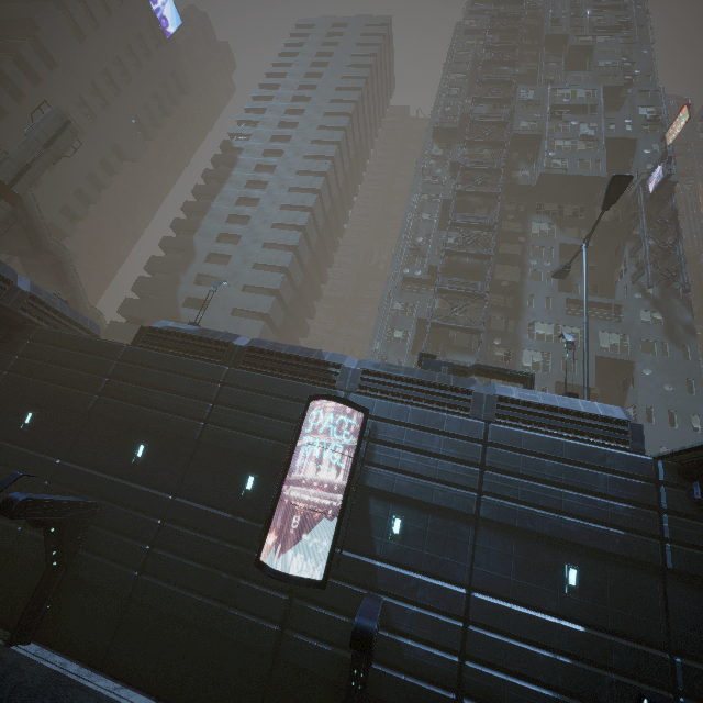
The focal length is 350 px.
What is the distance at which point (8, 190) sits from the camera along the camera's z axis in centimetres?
2638

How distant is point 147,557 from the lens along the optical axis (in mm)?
13930

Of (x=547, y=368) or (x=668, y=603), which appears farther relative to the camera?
(x=547, y=368)

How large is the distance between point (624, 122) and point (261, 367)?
150 ft

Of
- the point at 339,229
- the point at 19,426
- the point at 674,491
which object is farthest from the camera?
the point at 339,229

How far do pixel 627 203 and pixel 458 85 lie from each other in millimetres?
28424

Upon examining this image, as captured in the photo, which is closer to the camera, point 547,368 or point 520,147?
point 547,368

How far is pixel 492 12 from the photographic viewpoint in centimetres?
5078

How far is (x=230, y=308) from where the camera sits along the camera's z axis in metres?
36.4

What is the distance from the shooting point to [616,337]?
3008 cm

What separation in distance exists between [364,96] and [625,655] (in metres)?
63.3

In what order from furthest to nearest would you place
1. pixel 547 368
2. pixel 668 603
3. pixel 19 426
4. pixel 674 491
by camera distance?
pixel 547 368
pixel 19 426
pixel 674 491
pixel 668 603

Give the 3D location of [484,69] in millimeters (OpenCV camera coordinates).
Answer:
(19530, -41230, 51438)

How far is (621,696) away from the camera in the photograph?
10430 mm

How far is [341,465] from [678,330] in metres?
32.5

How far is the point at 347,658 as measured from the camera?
11.6 meters

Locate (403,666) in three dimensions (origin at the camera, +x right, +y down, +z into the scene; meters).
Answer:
(1.68, 10.16, 11.34)

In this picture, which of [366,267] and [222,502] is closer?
[222,502]

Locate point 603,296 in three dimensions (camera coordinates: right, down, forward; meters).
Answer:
(26.38, -5.80, 36.78)

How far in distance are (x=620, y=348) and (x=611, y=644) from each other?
25.5 m

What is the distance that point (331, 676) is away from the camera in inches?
451

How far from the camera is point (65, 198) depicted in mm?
44156

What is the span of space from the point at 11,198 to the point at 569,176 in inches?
1911
